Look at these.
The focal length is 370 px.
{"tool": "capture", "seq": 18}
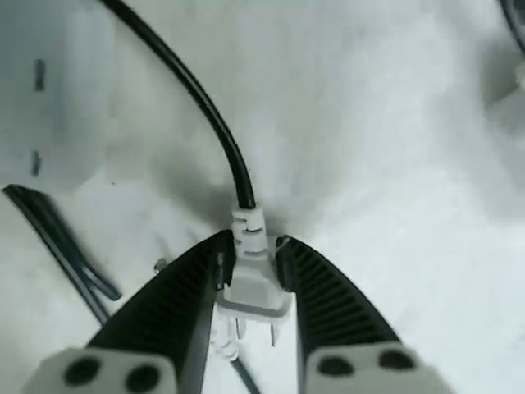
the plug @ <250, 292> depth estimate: 122 millimetres
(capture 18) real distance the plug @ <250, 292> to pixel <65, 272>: 73 millimetres
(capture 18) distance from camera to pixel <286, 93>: 103 millimetres
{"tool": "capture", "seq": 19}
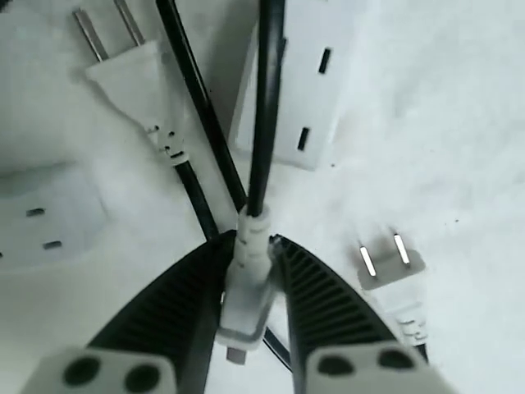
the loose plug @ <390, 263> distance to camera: 144 millimetres
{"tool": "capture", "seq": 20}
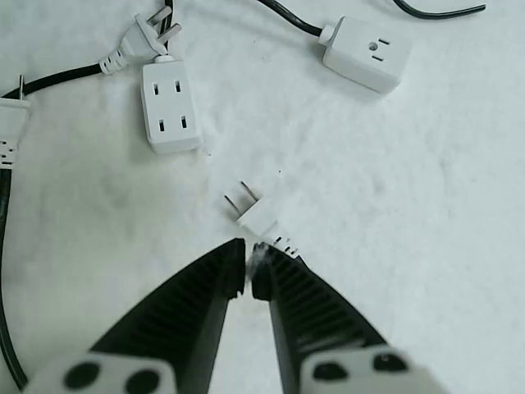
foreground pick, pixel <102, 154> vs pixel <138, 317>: Pixel <138, 317>
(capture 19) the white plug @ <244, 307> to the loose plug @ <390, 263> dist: 61 millimetres
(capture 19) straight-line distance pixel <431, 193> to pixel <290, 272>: 62 millimetres
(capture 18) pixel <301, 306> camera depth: 97 millimetres
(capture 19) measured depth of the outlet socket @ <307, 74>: 104 millimetres
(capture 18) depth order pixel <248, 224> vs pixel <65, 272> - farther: Pixel <65, 272>
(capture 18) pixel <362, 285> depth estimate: 136 millimetres
